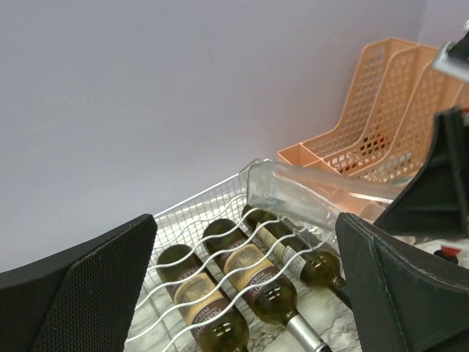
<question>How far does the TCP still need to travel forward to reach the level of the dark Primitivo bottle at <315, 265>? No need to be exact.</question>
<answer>14 centimeters</answer>
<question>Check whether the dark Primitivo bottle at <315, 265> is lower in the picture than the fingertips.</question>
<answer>Yes</answer>
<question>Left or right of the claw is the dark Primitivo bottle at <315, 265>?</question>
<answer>Right</answer>
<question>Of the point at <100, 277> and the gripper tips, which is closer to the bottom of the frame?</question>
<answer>The point at <100, 277></answer>
